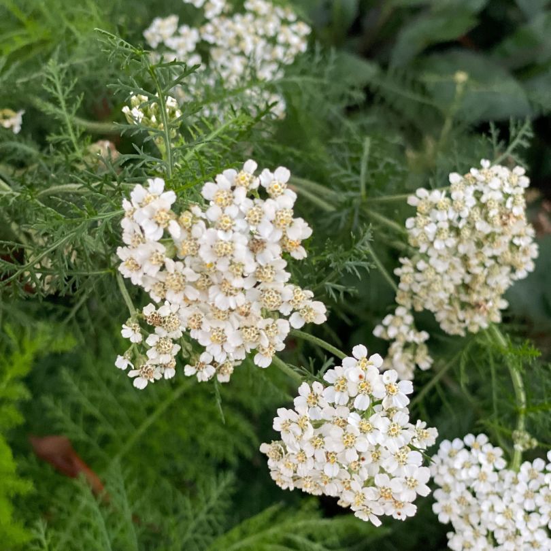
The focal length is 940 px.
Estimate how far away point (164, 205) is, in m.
0.208
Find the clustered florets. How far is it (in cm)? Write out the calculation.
Position in the image: (215, 273)
Opposite edges: (168, 377), (256, 164)
Apparent span = √((256 − 168)² + (377 − 164)²) = 230 px
Physical span ≈ 5.2 cm
Distance = focal length × physical span ÷ apparent span = 940 × 5.2 ÷ 230 = 21.3 cm
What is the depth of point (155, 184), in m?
0.210
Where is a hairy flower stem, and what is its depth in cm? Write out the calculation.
Position in the image: (518, 396)
Opposite edges: (495, 325), (517, 471)
Apparent span = √((517 − 495)² + (471 − 325)²) = 148 px
Physical span ≈ 4.5 cm
Distance = focal length × physical span ÷ apparent span = 940 × 4.5 ÷ 148 = 28.6 cm
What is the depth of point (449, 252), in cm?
27.1
